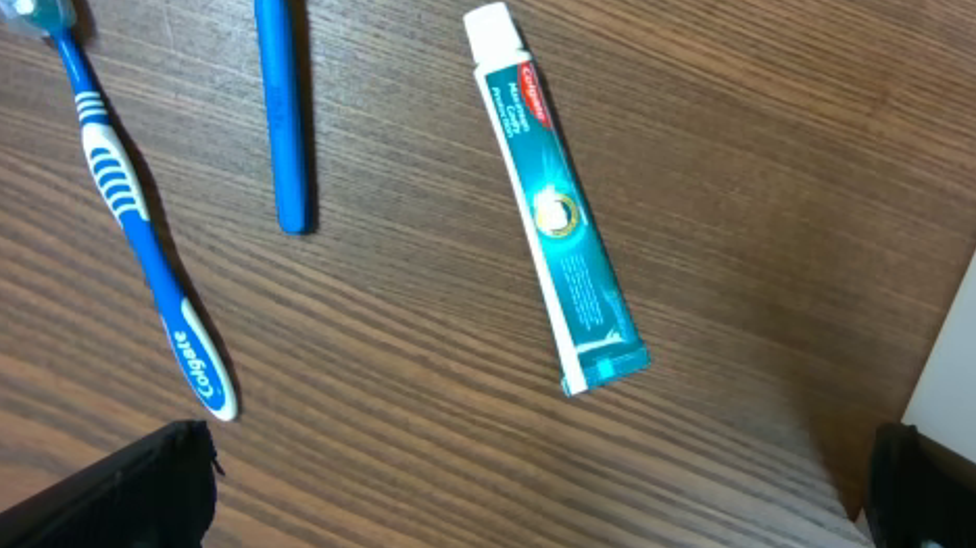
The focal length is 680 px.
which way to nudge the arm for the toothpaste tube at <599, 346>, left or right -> right
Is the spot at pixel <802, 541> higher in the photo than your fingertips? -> no
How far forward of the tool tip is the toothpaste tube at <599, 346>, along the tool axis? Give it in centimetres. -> 13.4 cm
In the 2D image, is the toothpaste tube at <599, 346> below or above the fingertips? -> above
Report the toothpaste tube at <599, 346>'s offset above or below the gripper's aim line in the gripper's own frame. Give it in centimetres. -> down 8.2 cm
